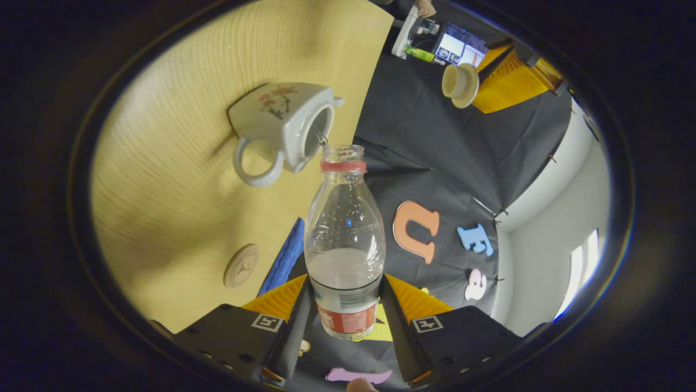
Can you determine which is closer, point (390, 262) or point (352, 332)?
point (352, 332)

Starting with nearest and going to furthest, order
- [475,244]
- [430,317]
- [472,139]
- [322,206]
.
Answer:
[430,317], [322,206], [472,139], [475,244]

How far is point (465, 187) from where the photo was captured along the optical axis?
1164mm

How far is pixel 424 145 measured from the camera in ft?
3.31

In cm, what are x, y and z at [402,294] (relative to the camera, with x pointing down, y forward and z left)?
(7.2, 9.8, -3.6)

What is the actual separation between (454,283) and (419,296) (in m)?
0.97

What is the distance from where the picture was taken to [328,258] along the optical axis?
0.10 meters

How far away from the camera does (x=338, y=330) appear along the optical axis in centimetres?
11.5

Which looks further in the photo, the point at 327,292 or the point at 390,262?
the point at 390,262

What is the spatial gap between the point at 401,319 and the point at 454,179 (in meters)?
1.34

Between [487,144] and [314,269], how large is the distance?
1220 millimetres

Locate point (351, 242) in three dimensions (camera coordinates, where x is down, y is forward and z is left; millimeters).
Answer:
(28, 101, -1)

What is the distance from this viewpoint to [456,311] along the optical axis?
2.42 inches

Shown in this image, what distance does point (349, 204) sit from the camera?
103 millimetres

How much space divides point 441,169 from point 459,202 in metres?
0.33

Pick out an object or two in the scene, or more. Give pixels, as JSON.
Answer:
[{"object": "white flowered teapot", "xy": [280, 128]}, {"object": "clear water bottle", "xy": [343, 234]}, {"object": "white teapot lid", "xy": [459, 81]}, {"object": "wooden table", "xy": [179, 179]}, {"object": "round wooden coaster", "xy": [241, 265]}]

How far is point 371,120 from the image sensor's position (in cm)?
97.3

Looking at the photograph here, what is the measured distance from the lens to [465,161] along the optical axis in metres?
1.00
